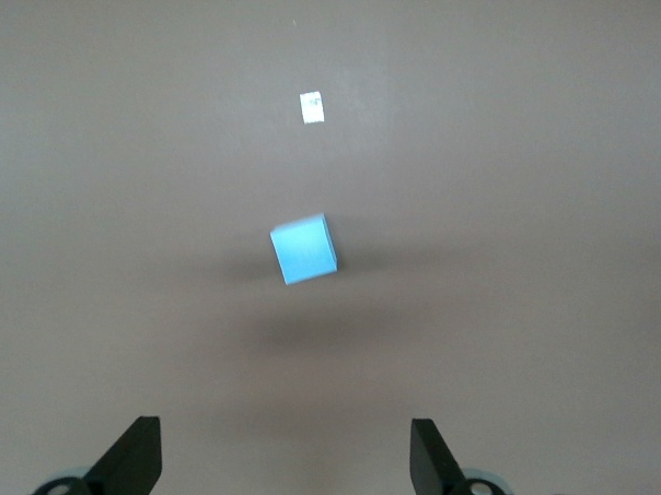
The gap from the gripper tips to the blue block at pixel (x=302, y=240) is around 0.319m.
